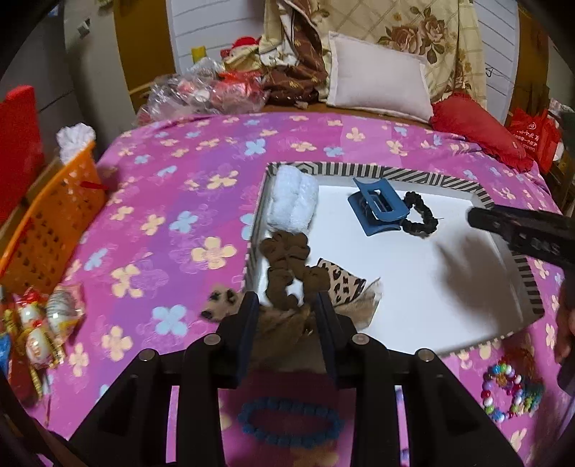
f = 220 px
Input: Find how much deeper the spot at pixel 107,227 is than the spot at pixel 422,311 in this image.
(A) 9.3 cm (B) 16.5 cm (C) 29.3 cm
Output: (A)
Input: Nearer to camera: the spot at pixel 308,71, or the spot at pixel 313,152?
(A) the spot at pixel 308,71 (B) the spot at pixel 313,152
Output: (B)
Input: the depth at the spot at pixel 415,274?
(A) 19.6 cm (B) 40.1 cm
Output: (A)
